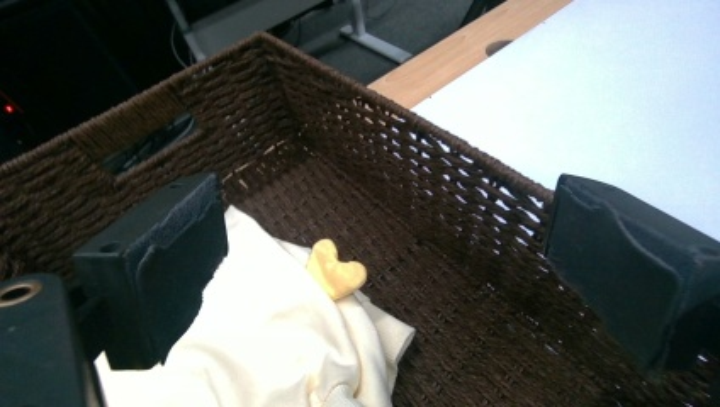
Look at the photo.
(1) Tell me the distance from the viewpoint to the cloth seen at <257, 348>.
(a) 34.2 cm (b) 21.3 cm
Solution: b
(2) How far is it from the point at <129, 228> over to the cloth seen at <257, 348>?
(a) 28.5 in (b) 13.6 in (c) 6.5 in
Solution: c
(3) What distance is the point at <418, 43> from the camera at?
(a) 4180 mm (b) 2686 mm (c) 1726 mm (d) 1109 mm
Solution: c
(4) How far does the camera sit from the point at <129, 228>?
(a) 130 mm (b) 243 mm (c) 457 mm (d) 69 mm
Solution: d
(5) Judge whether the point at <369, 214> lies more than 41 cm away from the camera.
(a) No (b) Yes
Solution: a
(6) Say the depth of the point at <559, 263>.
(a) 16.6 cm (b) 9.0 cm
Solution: b
